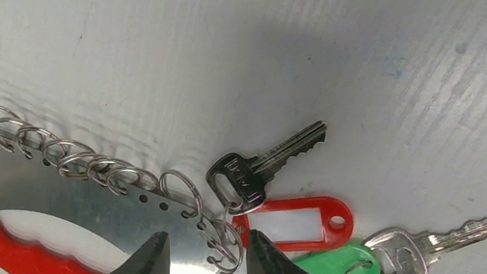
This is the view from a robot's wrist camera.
**Question:** Sideways bump of the red-tagged key at pixel 337,224 with the gripper: leading edge is right or left, camera view?
A) right
B) left
**Answer:** A

**Question:** If the gripper swept sideways toward the red-tagged key at pixel 337,224, which of its sides, left or right, would the gripper reach first, as seen from the camera?
A) left
B) right
**Answer:** A

